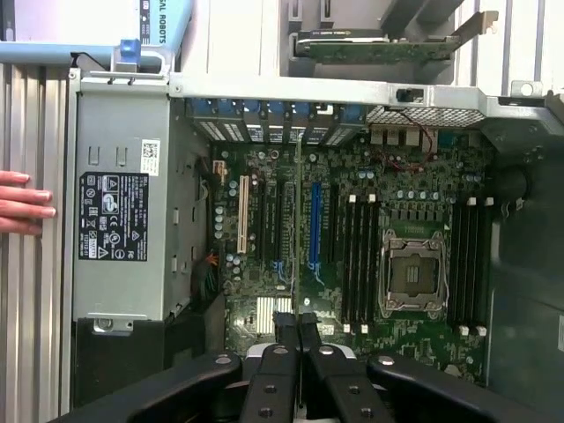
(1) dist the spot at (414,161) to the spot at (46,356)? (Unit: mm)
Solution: Somewhere around 503 millimeters.
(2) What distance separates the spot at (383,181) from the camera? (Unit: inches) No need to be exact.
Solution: About 16 inches.
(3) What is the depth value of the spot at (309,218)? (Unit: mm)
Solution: Looks like 398 millimeters.
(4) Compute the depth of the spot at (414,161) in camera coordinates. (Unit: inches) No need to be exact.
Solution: 16 inches from the camera.
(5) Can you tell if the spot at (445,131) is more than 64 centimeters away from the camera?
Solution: Nope.
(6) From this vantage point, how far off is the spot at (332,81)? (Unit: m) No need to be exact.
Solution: Maybe 0.25 meters.
